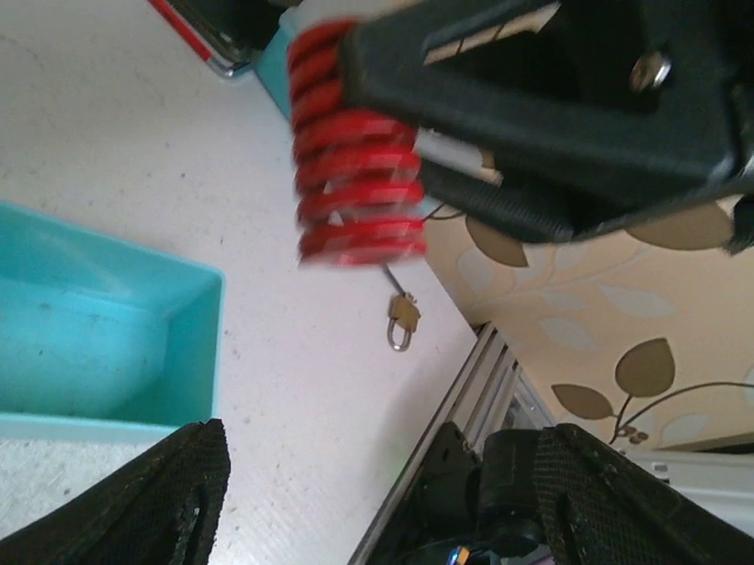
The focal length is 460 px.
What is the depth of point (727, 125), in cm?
8.7
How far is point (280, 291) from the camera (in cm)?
43.4
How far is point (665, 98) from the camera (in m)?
0.091
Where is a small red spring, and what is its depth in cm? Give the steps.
Location: (359, 188)
Edge pixels: (294, 145), (415, 138)
Size in the image = sqrt((415 - 294)^2 + (145 - 138)^2) = 121 px
Physical size: about 2.6 cm
Depth = focal length * physical size / size in the image = 460 * 2.6 / 121 = 9.9 cm
